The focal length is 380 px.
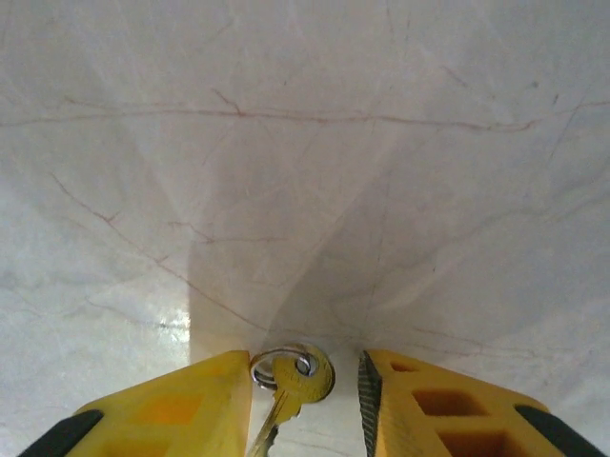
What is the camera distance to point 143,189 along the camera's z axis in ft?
0.278

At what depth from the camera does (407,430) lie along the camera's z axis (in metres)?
0.057

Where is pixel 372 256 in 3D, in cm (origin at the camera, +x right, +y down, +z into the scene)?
(1.7, 0.6, 8.7)

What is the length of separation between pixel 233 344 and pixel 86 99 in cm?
6.6

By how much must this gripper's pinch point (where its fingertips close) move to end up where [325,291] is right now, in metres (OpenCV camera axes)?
(0.004, -0.020, -0.003)

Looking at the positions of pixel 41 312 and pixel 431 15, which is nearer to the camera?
pixel 431 15

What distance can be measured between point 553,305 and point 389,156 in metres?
0.054

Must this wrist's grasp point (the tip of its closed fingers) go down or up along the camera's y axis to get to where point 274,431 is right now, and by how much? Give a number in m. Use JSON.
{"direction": "down", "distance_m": 0.018}

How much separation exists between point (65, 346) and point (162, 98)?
0.225 feet

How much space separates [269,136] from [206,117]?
0.55 inches

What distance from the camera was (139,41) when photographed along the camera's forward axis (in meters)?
0.076

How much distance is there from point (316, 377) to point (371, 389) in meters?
0.018

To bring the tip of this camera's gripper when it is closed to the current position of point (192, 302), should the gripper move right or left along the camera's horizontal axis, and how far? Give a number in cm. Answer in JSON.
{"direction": "left", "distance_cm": 2.8}

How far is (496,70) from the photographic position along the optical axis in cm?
7.5

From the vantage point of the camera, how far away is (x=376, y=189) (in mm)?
83

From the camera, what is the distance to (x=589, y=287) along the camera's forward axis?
8.7 centimetres

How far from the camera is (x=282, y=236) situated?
86mm

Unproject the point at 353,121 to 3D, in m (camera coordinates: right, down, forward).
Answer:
(0.011, -0.023, 0.079)

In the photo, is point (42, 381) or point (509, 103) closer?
point (509, 103)

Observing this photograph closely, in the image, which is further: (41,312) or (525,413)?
(41,312)

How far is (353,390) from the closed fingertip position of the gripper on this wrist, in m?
0.014

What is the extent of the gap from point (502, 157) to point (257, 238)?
56 mm

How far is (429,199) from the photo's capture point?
0.271ft

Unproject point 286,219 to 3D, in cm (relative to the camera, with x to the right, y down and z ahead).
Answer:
(-0.3, -0.2, 8.5)

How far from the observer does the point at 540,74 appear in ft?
0.247
